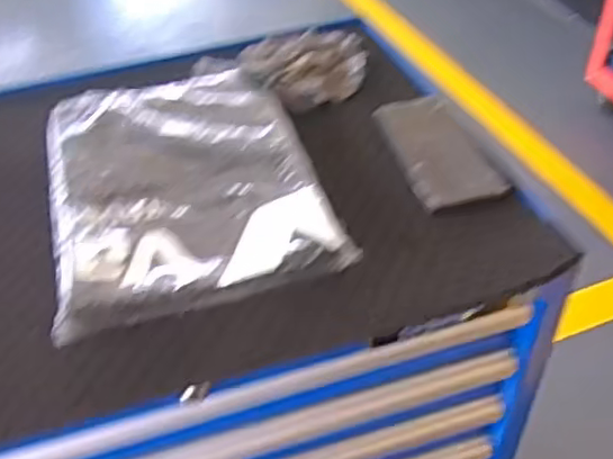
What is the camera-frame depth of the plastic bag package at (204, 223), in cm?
67.4
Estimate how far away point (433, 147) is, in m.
0.692
